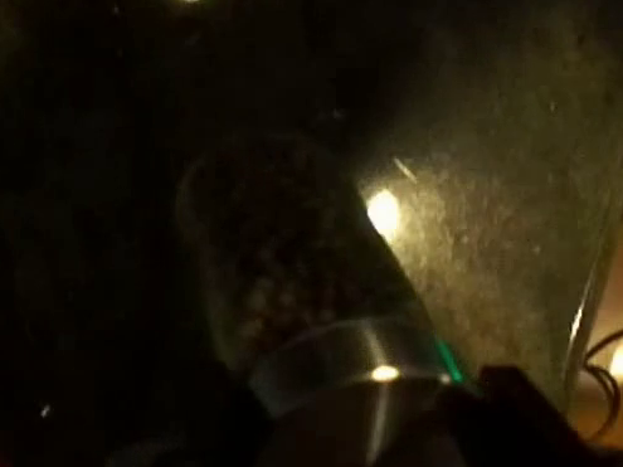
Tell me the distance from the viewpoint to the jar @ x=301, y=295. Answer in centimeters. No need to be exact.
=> about 17 cm
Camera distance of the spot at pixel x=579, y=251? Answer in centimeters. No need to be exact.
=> about 43 cm
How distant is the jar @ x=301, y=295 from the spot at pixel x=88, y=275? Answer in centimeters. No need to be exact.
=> about 24 cm
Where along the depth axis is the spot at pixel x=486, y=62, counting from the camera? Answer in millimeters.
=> about 428 mm
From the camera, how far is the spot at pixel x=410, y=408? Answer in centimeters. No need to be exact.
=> about 15 cm
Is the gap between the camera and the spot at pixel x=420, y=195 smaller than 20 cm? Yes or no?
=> no
